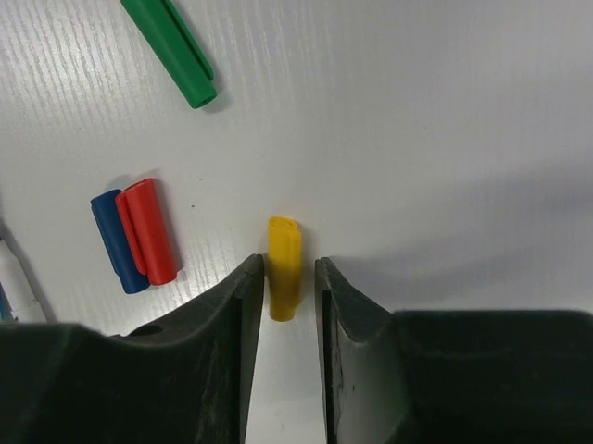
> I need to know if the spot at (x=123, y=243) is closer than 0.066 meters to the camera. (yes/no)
No
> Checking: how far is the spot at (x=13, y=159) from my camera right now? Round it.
0.14 meters
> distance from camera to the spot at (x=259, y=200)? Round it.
0.14 meters
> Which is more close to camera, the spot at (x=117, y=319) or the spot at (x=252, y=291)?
The spot at (x=252, y=291)
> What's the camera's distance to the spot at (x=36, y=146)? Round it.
0.14 meters
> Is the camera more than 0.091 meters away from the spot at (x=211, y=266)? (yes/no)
Yes
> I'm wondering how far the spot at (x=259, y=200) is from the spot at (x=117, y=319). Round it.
0.08 meters
